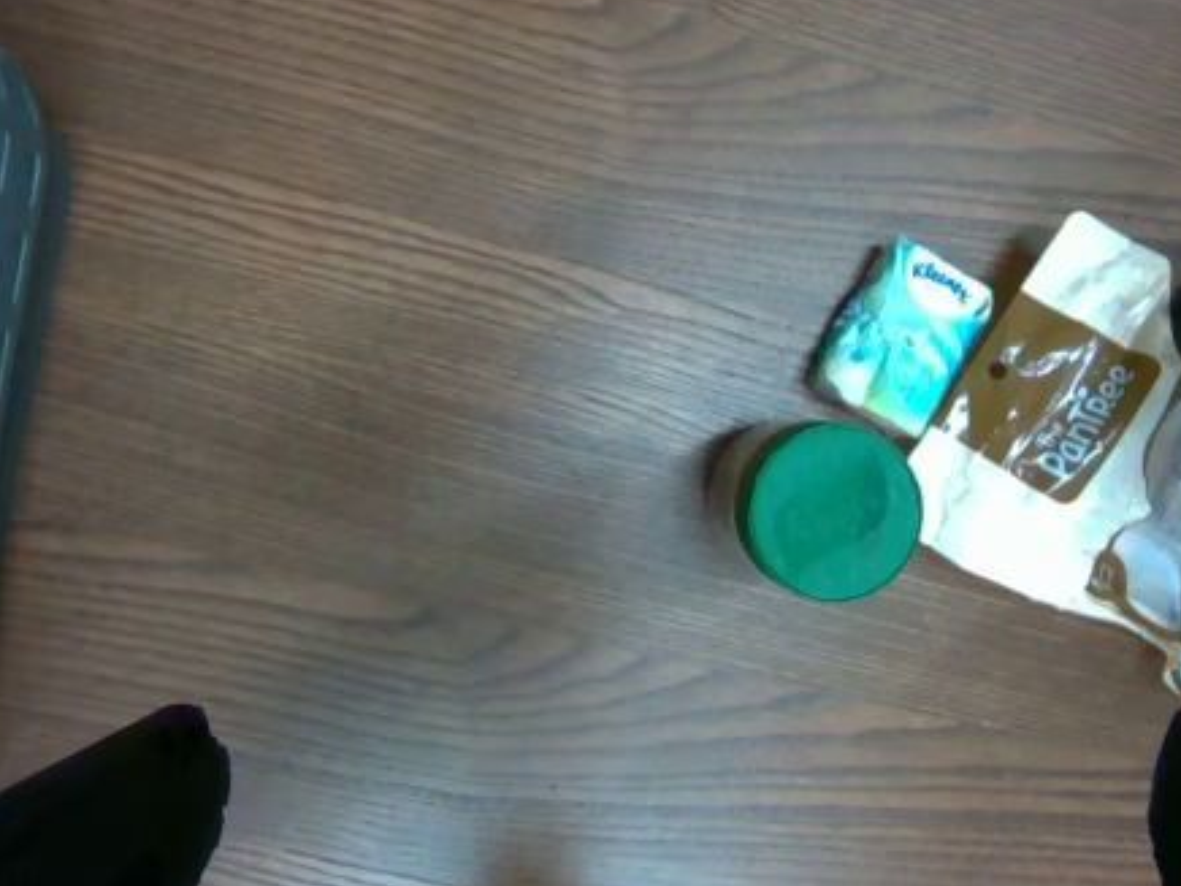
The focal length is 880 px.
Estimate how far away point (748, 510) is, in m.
0.312
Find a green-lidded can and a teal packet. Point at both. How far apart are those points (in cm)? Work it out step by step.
Green-lidded can: pixel (819, 502), depth ≈ 31.5 cm
Teal packet: pixel (914, 318), depth ≈ 37.4 cm
Offset in the image plane ≈ 9.1 cm
Depth offset = 37.4 - 31.5 = 5.9 cm
Total distance = √(offset in the image plane² + depth offset²) = √(9.1² + 5.9²) = 10.8 cm
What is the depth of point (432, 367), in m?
0.382
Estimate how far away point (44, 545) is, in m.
0.368
